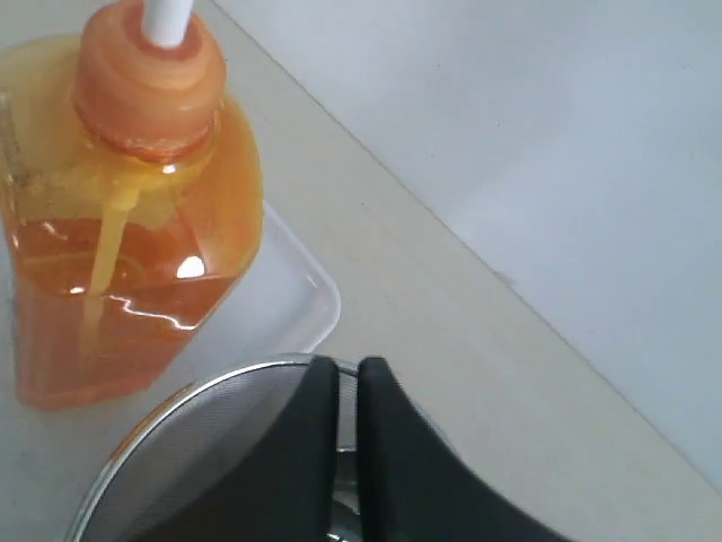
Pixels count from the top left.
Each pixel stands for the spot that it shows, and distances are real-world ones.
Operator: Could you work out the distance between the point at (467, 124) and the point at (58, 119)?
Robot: roughly 34.0 centimetres
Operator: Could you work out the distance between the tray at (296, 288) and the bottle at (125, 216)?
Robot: roughly 25.1 centimetres
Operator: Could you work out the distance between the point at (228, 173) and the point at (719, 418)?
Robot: roughly 49.4 centimetres
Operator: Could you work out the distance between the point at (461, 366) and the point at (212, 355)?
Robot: roughly 19.6 centimetres
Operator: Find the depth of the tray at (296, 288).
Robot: roughly 40.6 centimetres
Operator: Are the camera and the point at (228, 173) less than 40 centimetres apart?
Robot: yes
